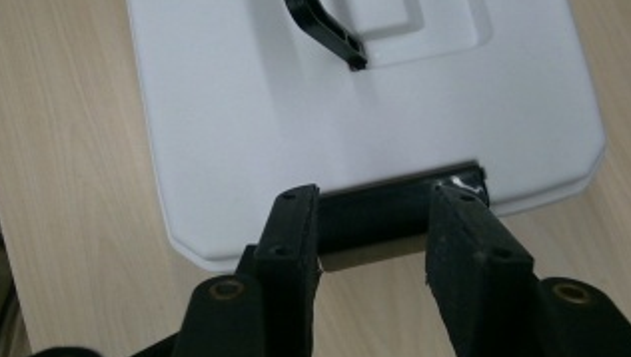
(1) How far away from the viewer does the spot at <364, 328> sit? Reply in plain English.
Solution: The spot at <364, 328> sits about 29.2 cm away.
(2) How far away from the viewer does the spot at <108, 320> sit? Reply in plain English.
Solution: The spot at <108, 320> sits about 30.1 cm away.
(3) How far away from the viewer does the spot at <8, 242> sit? Reply in plain English.
Solution: The spot at <8, 242> sits about 31.3 cm away.
(4) How far away from the viewer does the spot at <340, 166> sit? Reply in plain English.
Solution: The spot at <340, 166> sits about 16.3 cm away.
